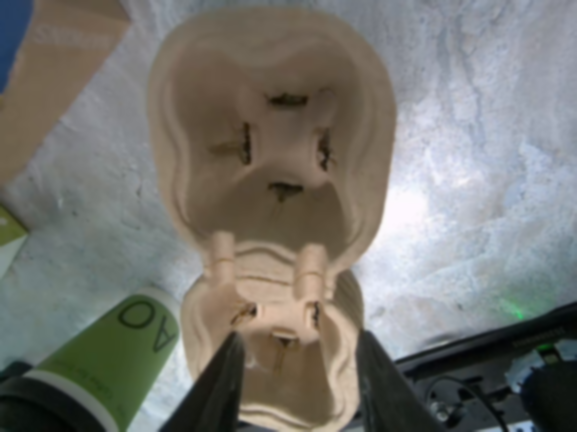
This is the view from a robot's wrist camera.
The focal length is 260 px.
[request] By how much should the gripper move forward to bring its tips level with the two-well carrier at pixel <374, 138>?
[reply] 1.5 in
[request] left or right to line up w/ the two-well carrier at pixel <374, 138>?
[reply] right
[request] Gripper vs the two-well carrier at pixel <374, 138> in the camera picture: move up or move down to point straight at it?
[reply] up
